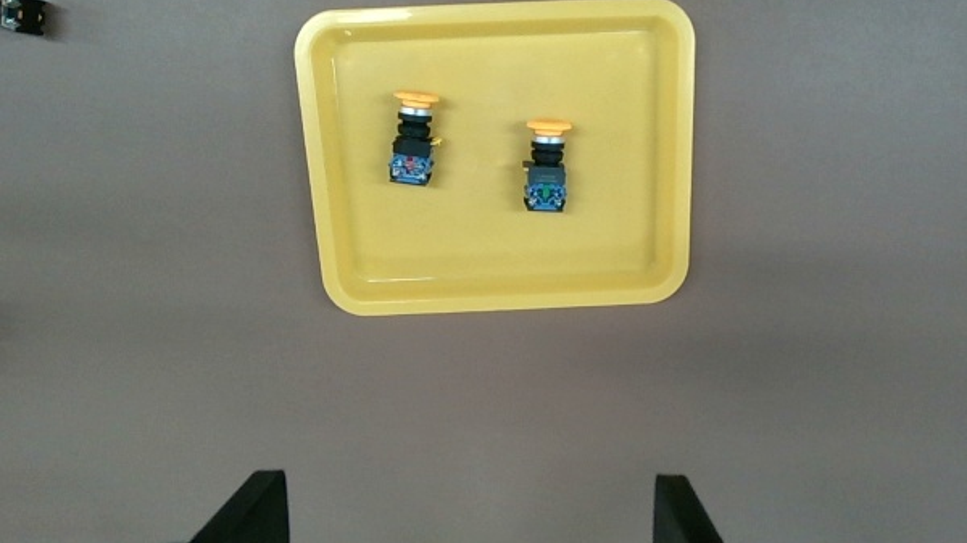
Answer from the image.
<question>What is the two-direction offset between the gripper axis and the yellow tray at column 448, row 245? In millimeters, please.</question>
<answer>52mm to the left / 27mm up.</answer>
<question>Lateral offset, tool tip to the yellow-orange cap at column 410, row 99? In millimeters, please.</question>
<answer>77mm to the left.</answer>
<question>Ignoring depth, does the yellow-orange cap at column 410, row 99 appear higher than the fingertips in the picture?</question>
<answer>Yes.</answer>
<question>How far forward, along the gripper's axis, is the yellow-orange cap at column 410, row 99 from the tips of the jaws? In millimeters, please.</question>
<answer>379mm.</answer>
